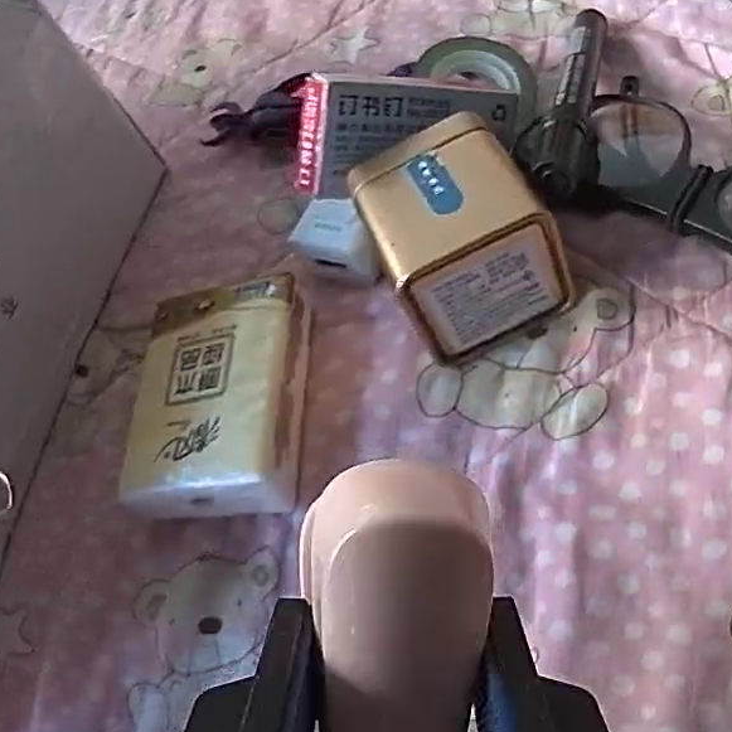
[request] With fake shallow focus locked on the nearest part of the scene, which of the pale pink stapler or the tape roll would look crisper?
[reply] the pale pink stapler
[request] Cropping away the half of the image without the tape roll, which half would be kept, right or left?
[reply] right
[request] To centre the tape roll, which direction would be counterproductive to pan, right or left?
[reply] left
